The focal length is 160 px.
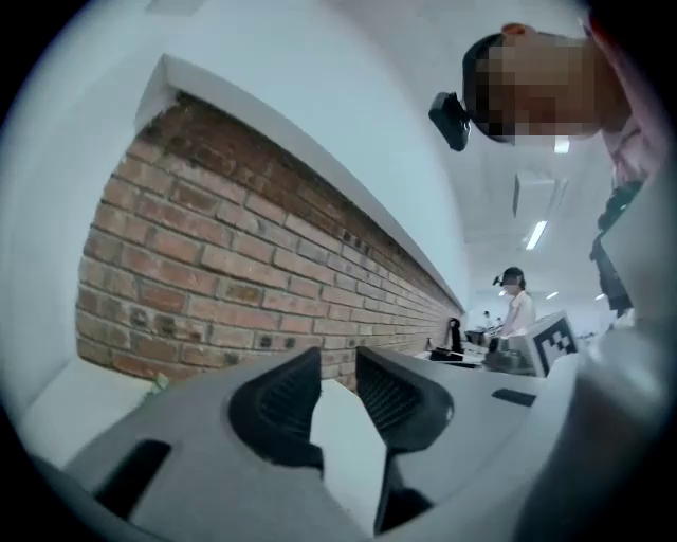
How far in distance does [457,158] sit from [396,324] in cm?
246.8

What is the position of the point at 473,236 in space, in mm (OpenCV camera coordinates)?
(3096, -757, 2979)

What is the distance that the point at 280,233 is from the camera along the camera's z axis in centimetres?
44.0

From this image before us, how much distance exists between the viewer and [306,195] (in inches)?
19.41

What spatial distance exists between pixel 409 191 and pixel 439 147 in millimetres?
1839

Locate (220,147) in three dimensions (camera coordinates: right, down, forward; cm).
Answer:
(-30.9, -32.1, 30.1)

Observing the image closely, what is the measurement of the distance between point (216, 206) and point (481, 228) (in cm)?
441.0

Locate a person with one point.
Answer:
(517, 308)

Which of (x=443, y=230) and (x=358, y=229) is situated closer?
(x=358, y=229)

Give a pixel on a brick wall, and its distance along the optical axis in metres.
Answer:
(233, 276), 0.353 metres

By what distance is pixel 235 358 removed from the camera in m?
0.342

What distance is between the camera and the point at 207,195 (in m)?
0.300

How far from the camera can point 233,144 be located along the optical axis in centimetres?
32.1

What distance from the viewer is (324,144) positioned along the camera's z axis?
1.154 ft

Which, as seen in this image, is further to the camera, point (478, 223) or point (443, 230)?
point (478, 223)

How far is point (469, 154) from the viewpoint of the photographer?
1538 millimetres

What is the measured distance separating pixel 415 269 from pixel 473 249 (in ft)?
11.303

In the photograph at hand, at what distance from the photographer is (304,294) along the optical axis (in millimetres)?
493

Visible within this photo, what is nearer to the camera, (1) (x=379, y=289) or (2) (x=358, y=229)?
(2) (x=358, y=229)
